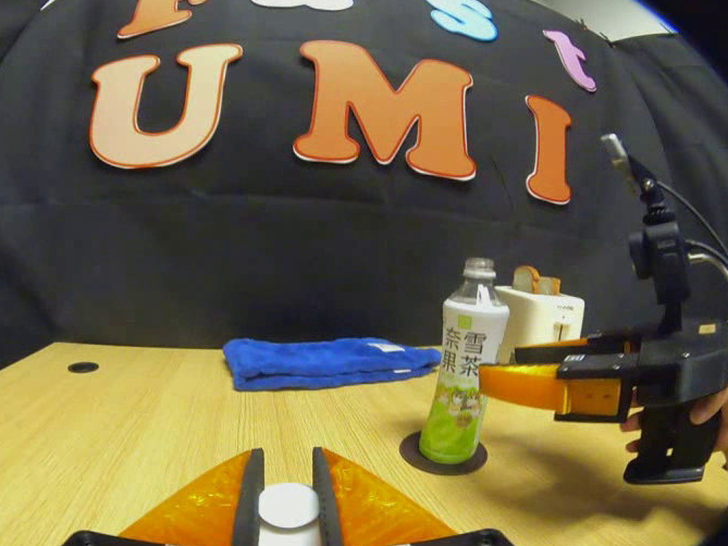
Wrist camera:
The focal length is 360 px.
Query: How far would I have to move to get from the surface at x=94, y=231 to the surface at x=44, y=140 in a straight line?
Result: 289 mm
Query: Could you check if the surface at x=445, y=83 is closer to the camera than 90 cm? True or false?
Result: True
